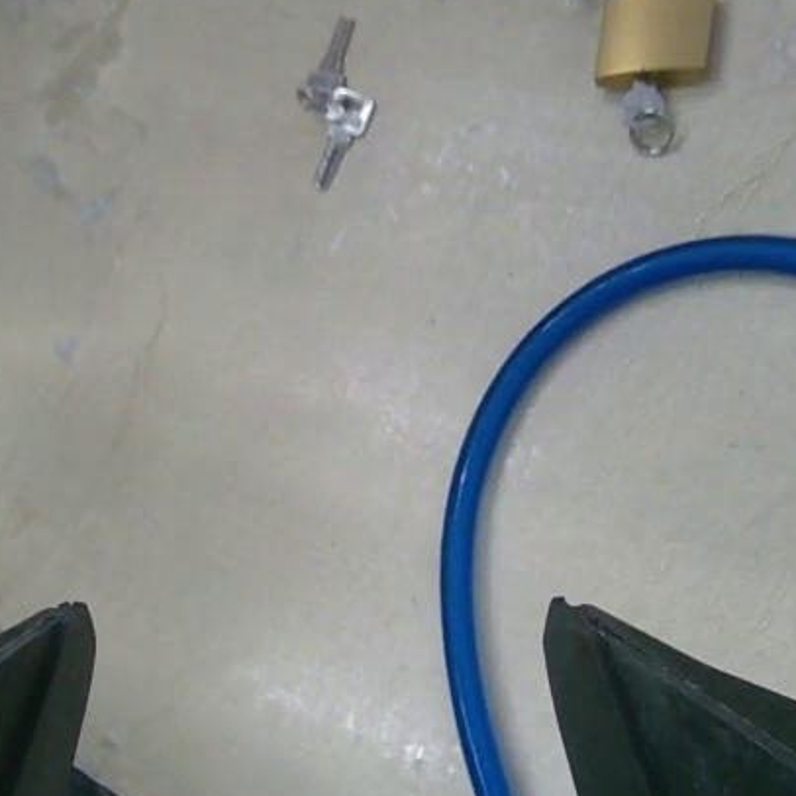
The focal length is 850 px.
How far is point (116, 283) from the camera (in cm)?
40.6
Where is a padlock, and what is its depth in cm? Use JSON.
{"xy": [659, 18], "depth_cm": 29.2}
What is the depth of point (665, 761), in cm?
9.7
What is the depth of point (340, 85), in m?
0.36
